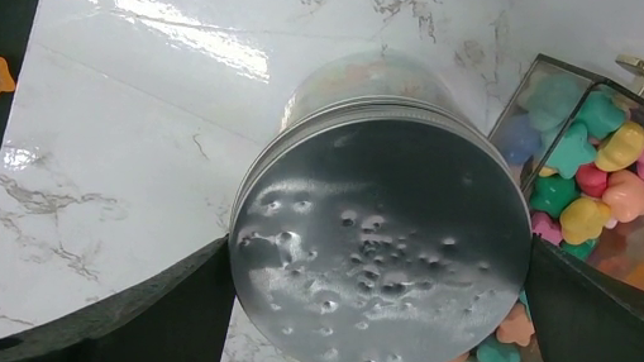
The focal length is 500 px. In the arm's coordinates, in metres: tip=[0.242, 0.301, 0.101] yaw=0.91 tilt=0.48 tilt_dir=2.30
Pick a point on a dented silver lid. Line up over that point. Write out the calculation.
Dented silver lid: pixel (382, 241)
Going straight down, the gripper lands at: (379, 253)
Error right in the image ≈ 0.000 m
Error up in the image ≈ 0.014 m
Image right, in the arm's axes = (cos(yaw), sin(yaw)) = (cos(0.91), sin(0.91)) = (0.614, 0.790)
Image up, in the arm's axes = (-sin(yaw), cos(yaw)) = (-0.790, 0.614)
Move = error right * image right + error up * image up = 0.000 * (0.614, 0.790) + 0.014 * (-0.790, 0.614) = (-0.011, 0.009) m
New position = tip + move = (0.242, 0.301) + (-0.011, 0.009) = (0.231, 0.310) m
Length of the move = sqrt((-0.011)^2 + 0.009^2) = 0.014 m
Already lined up (within 0.02 m)? 0.014 < 0.02, so yes
